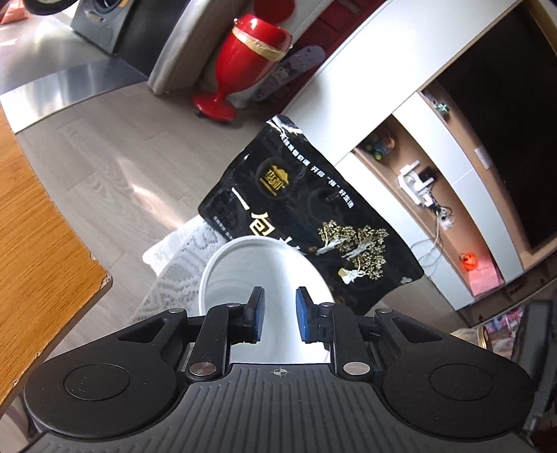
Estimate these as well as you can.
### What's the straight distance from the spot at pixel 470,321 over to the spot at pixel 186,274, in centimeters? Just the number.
268.7

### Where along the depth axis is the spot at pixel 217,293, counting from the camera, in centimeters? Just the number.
21.2

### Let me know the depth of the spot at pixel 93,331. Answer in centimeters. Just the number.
46.7

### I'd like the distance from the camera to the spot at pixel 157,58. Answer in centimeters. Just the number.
97.5

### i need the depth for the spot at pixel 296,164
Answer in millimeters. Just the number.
245

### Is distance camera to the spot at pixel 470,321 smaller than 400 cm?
Yes

